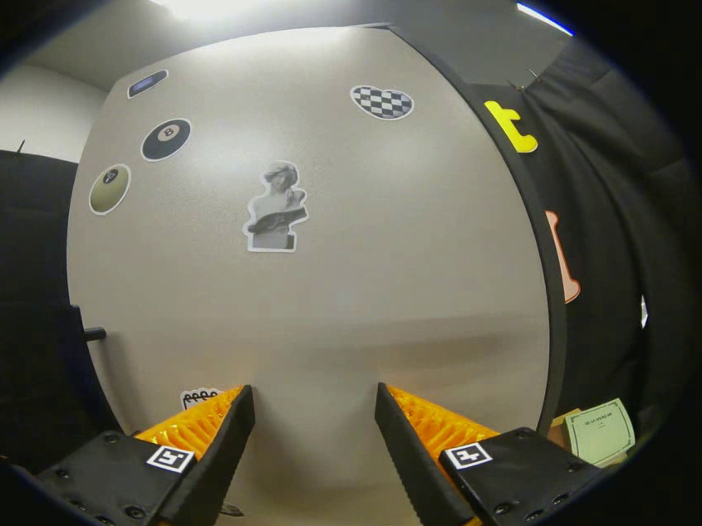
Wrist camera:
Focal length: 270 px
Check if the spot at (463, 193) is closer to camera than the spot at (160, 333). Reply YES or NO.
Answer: NO.
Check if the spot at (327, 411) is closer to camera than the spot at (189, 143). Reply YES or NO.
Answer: YES.
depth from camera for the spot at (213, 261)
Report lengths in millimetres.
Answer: 142 millimeters.
